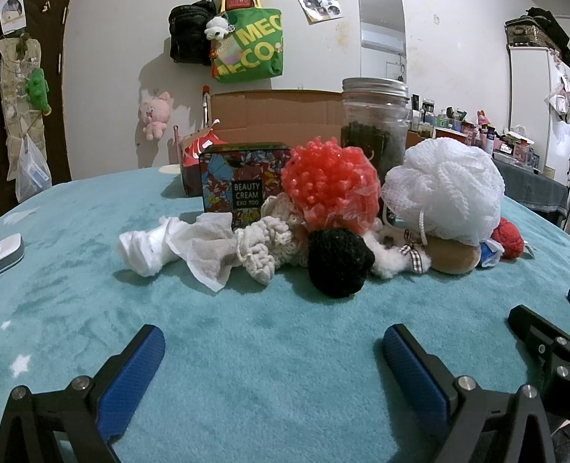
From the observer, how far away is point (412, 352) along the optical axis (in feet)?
0.26

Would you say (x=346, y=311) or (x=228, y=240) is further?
(x=228, y=240)

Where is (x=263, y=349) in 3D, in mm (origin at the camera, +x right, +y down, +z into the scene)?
(-9, 49, 101)

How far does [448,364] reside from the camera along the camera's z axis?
3.48 inches

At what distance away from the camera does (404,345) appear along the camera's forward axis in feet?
0.28

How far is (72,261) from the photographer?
156 millimetres

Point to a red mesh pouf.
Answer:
(333, 182)

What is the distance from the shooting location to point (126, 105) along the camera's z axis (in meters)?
1.13

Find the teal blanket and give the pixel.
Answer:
(264,367)

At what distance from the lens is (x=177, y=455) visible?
0.06m

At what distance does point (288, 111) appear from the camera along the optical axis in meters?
0.49

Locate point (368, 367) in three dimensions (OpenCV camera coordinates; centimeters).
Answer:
(3.4, 5.4, 9.2)

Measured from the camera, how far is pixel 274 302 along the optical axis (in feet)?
0.42

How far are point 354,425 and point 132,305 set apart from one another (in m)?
0.12

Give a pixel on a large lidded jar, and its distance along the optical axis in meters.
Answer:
(376,122), 0.180 meters

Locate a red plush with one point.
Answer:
[509, 238]

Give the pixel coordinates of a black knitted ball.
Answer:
(339, 262)

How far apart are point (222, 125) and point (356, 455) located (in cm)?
53.2

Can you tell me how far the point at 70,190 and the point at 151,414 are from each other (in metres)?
0.50

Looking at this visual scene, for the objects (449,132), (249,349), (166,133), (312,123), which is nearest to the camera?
(249,349)

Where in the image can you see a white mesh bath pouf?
[445, 186]

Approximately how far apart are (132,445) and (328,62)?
150.5 centimetres

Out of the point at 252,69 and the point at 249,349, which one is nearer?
the point at 249,349
